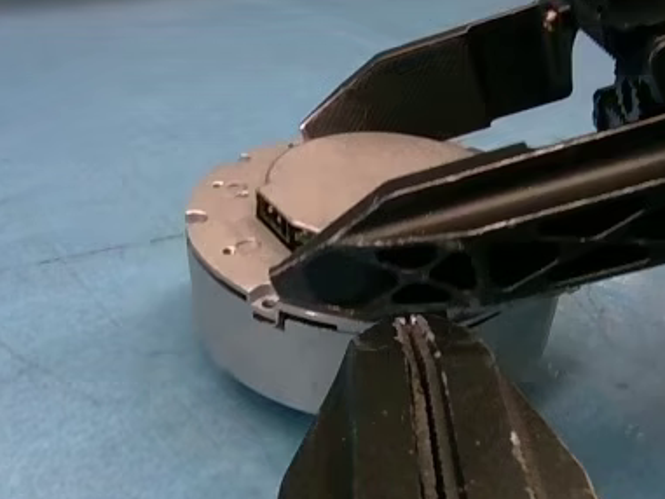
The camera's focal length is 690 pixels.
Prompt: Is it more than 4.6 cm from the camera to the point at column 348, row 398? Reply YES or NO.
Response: YES

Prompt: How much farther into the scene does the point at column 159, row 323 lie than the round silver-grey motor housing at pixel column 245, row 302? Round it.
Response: 6 cm

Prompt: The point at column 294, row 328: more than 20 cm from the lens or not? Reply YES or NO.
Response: NO

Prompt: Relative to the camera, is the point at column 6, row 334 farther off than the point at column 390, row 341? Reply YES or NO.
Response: YES

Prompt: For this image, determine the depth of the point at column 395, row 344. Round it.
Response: 8 cm

